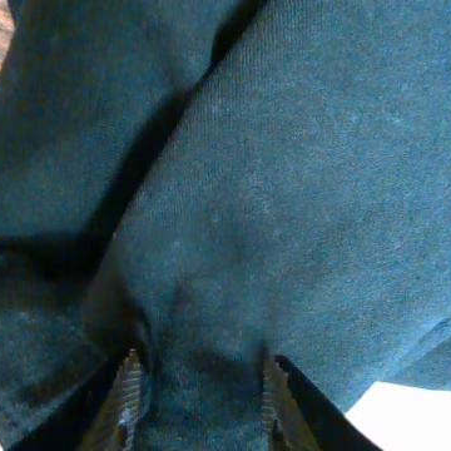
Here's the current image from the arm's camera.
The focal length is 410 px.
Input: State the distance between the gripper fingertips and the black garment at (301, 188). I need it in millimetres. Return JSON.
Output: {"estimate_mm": 49}
